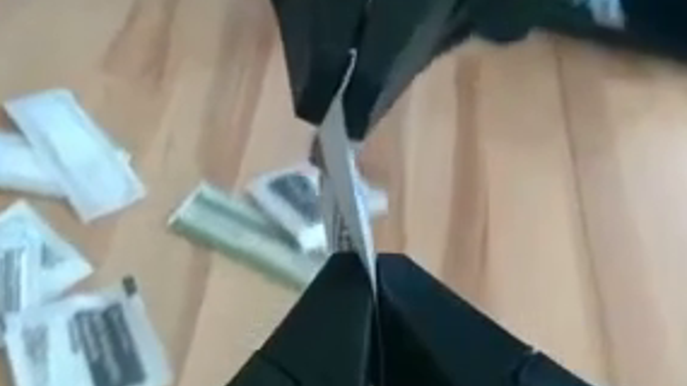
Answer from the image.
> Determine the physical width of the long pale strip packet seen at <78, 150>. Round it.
3 centimetres.
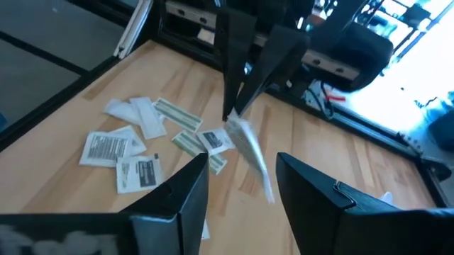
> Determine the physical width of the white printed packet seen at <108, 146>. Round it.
6 centimetres.
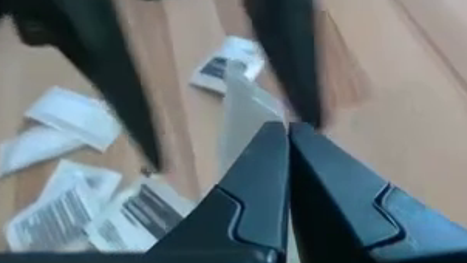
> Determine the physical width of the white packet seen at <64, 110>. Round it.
3 centimetres.
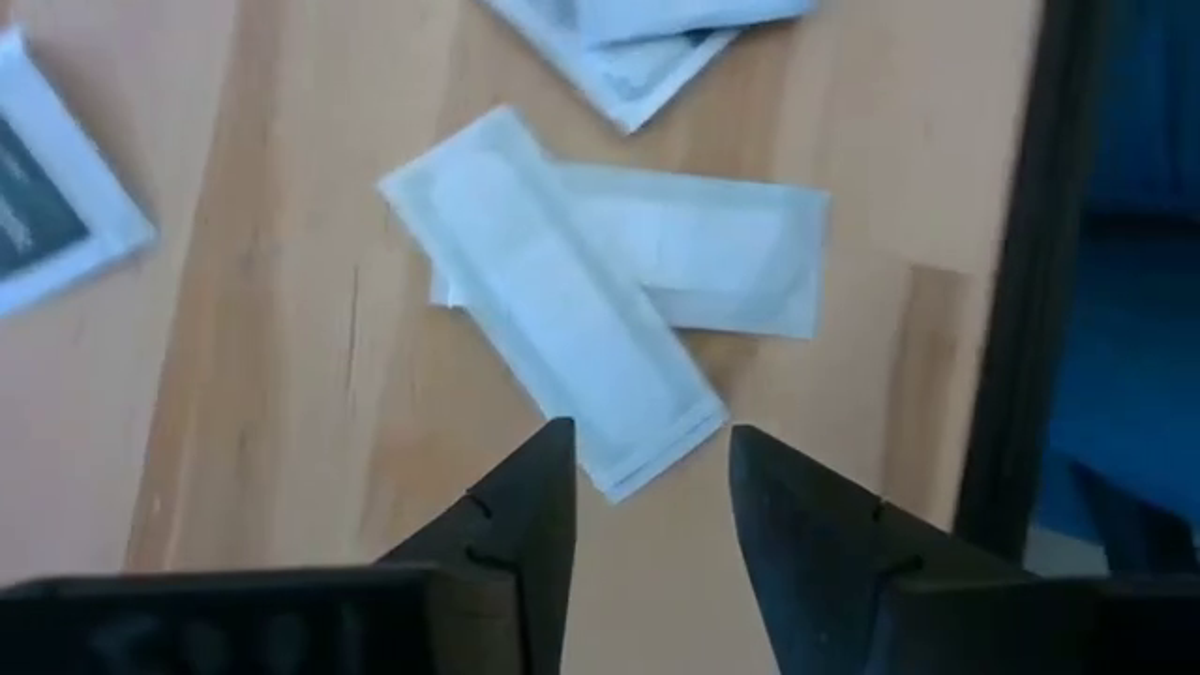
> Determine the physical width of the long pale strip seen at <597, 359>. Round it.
3 centimetres.
